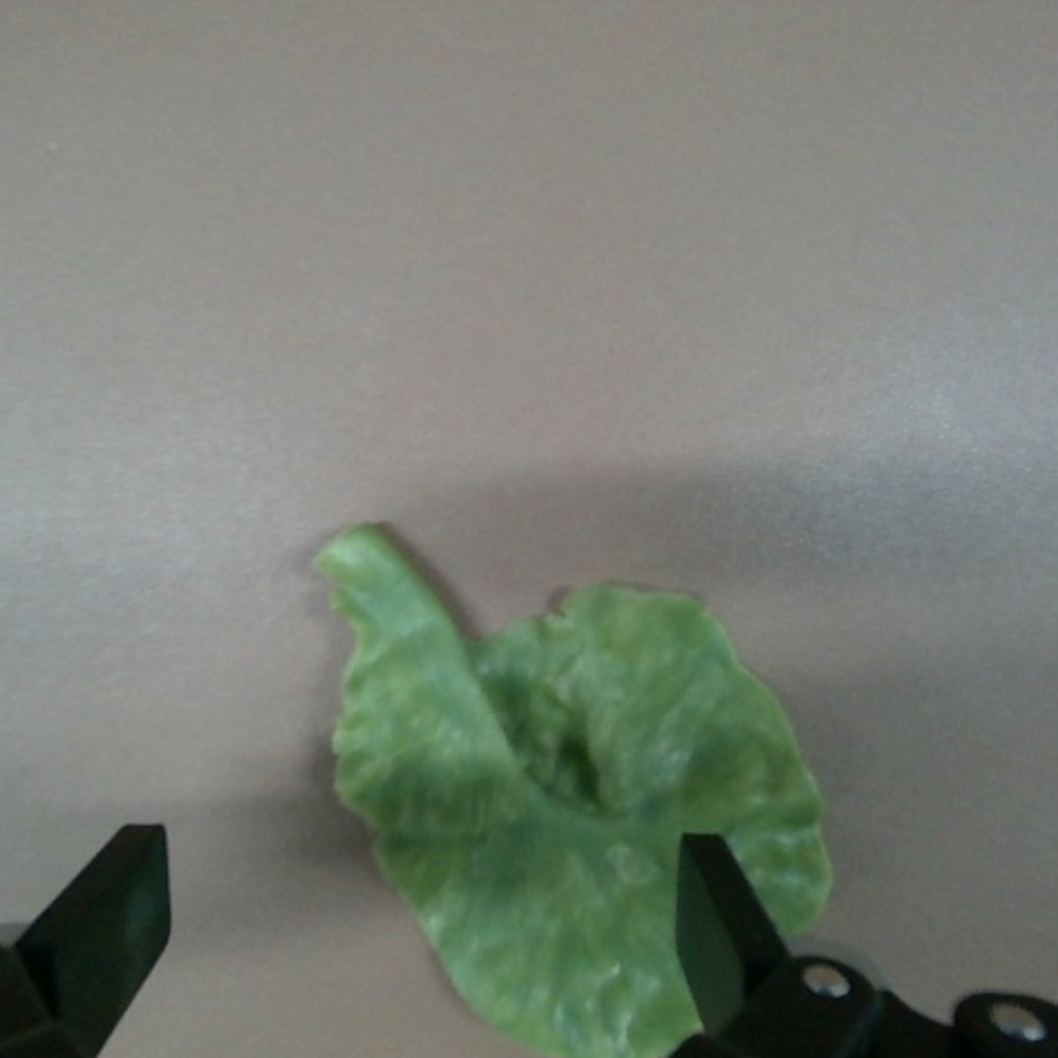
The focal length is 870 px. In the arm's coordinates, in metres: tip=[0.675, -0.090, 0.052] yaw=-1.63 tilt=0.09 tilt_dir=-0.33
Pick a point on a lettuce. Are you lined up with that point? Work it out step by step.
Lettuce: at (529, 770)
Going straight down, the gripper lands at: (431, 808)
Error right in the picture ≈ 0.024 m
Error up in the picture ≈ 0.007 m
Picture right, in the arm's axes = (cos(yaw), sin(yaw)) = (cos(-1.63), sin(-1.63)) = (-0.059, -0.998)
Picture up, in the arm's axes = (-sin(yaw), cos(yaw)) = (0.998, -0.059)
Move = error right * picture right + error up * picture up = 0.024 * (-0.059, -0.998) + 0.007 * (0.998, -0.059) = (0.006, -0.024) m
New position = tip + move = (0.675, -0.090) + (0.006, -0.024) = (0.681, -0.114) m
Length of the move = sqrt(0.006^2 + (-0.024)^2) = 0.025 m
Lined up (within 0.02 m)? 0.025 >= 0.02, so no
